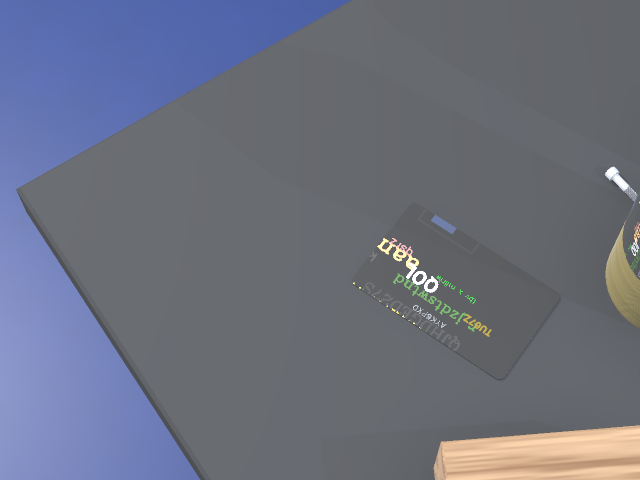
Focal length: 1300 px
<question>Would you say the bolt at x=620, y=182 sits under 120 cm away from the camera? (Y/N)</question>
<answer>Y.</answer>
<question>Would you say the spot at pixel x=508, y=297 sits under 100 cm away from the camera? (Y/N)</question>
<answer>Y.</answer>
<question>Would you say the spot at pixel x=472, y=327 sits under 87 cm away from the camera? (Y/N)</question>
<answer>Y.</answer>
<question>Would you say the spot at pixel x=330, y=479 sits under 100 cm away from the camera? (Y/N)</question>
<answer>Y.</answer>
